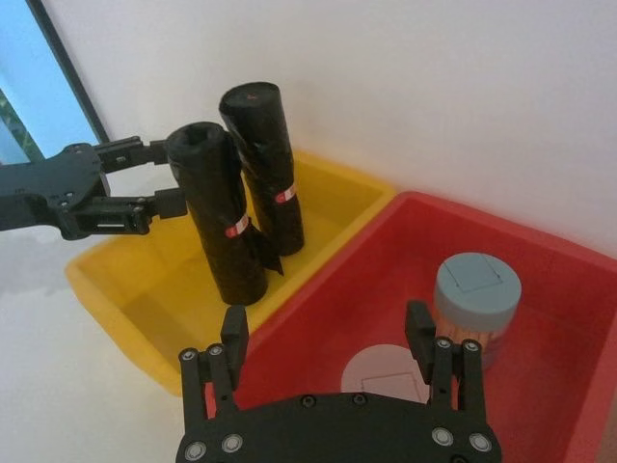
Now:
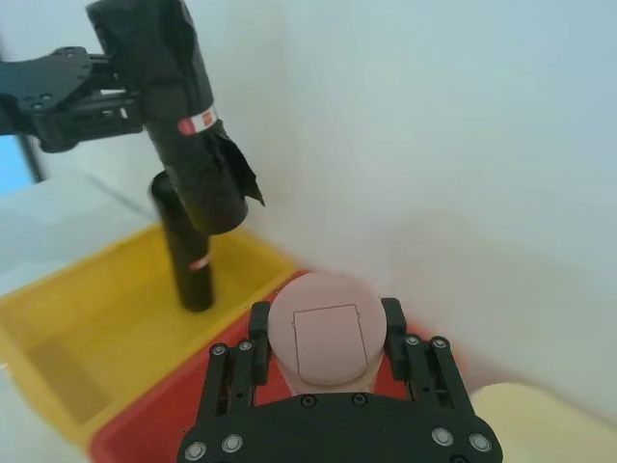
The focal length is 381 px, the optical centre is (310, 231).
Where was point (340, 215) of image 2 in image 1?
[450, 110]
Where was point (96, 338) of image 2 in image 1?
[186, 290]
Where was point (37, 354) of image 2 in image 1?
[131, 310]
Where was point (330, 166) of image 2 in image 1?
[433, 44]
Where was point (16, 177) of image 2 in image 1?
hidden
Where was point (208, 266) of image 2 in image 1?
[295, 198]
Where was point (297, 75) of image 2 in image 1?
out of view
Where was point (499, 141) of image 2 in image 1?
out of view
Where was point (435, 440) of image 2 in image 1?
on the gripper
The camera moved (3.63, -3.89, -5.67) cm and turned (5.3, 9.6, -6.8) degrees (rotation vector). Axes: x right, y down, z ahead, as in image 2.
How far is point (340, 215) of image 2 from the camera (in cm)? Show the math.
Match in image 1: (450, 110)
Lens distortion: small
Without the rotation = (450, 110) rotated by (-5.3, -9.6, 6.8) degrees = (389, 165)
Disparity in y = 165 - 215 = -50 px
Pixels from centre = 165 - 231 = -66 px
Depth = (focal length × move down - pixels from centre × move ahead) / disparity = (381 × (-3.89) - (-66) × (-5.67)) / (-50) = (-1482.09 - 374.22) / (-50) = -1856.31 / (-50) = 37.1 cm
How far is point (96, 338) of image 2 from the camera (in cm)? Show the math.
Match in image 1: (186, 290)
Lens distortion: small
Without the rotation = (186, 290) rotated by (-5.3, -9.6, 6.8) degrees = (98, 312)
Disparity in y = 312 - 338 = -26 px
Pixels from centre = 312 - 231 = 81 px
Depth = (focal length × move down - pixels from centre × move ahead) / disparity = (381 × (-3.89) - 81 × (-5.67)) / (-26) = (-1482.09 - (-459.27)) / (-26) = -1022.82 / (-26) = 39.3 cm
